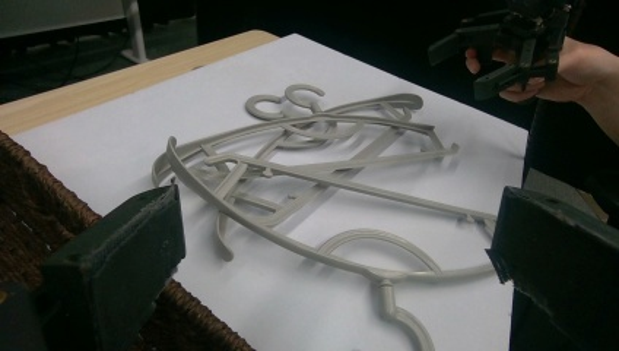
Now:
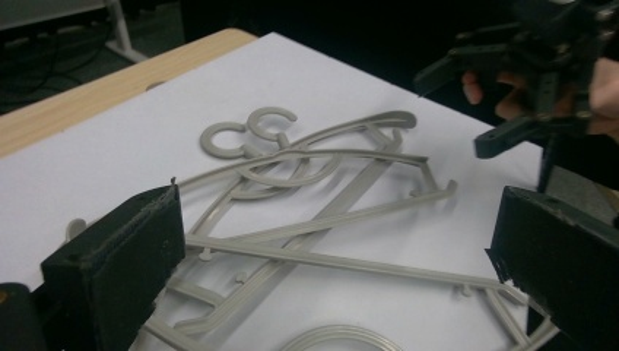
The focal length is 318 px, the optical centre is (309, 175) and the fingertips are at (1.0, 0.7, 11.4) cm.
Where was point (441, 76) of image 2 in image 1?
[450, 48]
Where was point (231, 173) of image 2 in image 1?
[276, 126]
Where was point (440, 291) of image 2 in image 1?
[447, 221]
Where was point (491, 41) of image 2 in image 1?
[487, 22]
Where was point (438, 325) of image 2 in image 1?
[447, 242]
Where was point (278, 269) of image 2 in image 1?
[321, 192]
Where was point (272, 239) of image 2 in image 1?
[317, 170]
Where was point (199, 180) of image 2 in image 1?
[250, 129]
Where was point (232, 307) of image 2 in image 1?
[288, 213]
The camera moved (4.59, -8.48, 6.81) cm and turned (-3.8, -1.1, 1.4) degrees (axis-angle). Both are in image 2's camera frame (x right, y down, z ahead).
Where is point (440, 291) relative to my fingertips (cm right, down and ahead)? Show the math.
Match in image 1: (447, 221)
Lens distortion: small
With the camera's turn undone = (447, 221) rotated by (3.8, 1.1, -1.4) degrees = (454, 196)
Disparity in y = 196 − 291 = -95 px
Pixels from centre = 196 − 175 = 21 px
Depth = (focal length × move down − pixels from centre × move ahead) / disparity = (318 × (-8.48) − 21 × 6.81) / (-95) = (-2696.64 − 143.01) / (-95) = -2839.65 / (-95) = 29.9 cm
Right of the camera = (x − centre x) × depth / focal length = (440 − 309) × 29.9 / 318 = 12.3 cm
Down from the camera = (y − centre y) × depth / focal length = (291 − 175) × 29.9 / 318 = 10.9 cm
From the fingertips = (right, down, depth) − fingertips = (12.3, 10.9, 29.9) − (1.0, 0.7, 11.4) = (11.3, 10.2, 18.5) cm
Between the fingers? no
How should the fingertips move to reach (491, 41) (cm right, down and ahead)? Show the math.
Match in image 1: (487, 22)
Lens distortion: small
With the camera's turn undone = (487, 22) rotated by (3.8, 1.1, -1.4) degrees = (497, -11)
Disparity in y = -11 − 41 = -52 px
Pixels from centre = -11 − 175 = -186 px
Depth = (focal length × move down − pixels from centre × move ahead) / disparity = (318 × (-8.48) − (-186) × 6.81) / (-52) = (-2696.64 − (-1266.66)) / (-52) = -1429.98 / (-52) = 27.5 cm
Right of the camera ≈ 15.9 cm
Down from the camera ≈ -11.7 cm
From the fingertips = (right, down, depth) − fingertips = (15.9, -11.7, 27.5) − (1.0, 0.7, 11.4) = (14.9, -12.4, 16.1) cm
Between the fingers? no
